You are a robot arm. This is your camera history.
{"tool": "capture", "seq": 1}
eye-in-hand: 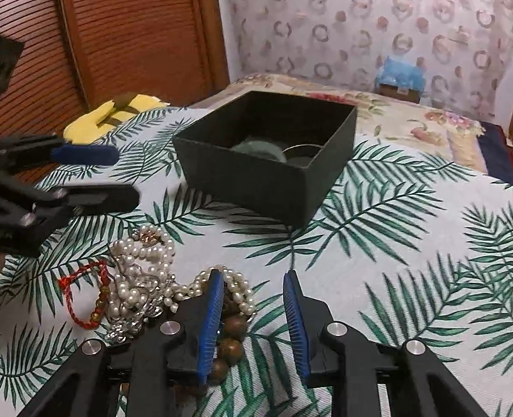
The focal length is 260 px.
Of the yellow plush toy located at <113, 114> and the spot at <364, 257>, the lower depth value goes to the spot at <364, 257>.
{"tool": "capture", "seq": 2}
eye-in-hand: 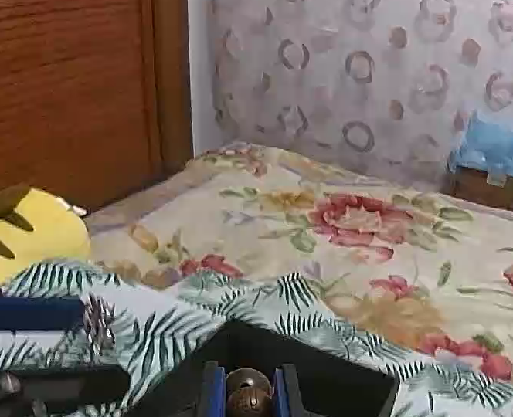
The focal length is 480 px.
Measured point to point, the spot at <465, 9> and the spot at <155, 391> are one hundred ninety-seven centimetres apart.
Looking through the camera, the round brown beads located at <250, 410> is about eleven centimetres away.
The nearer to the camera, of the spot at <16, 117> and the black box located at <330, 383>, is the black box located at <330, 383>.
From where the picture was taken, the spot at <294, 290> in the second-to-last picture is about ten centimetres away.
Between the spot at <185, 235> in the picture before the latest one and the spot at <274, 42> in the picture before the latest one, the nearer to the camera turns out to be the spot at <185, 235> in the picture before the latest one.
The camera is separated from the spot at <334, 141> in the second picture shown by two hundred twenty-two centimetres.
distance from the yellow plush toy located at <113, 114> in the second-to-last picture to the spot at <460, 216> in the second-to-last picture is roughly eighty-three centimetres
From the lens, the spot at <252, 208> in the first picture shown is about twenty-two centimetres away.
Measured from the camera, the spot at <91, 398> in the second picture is sixteen centimetres away.
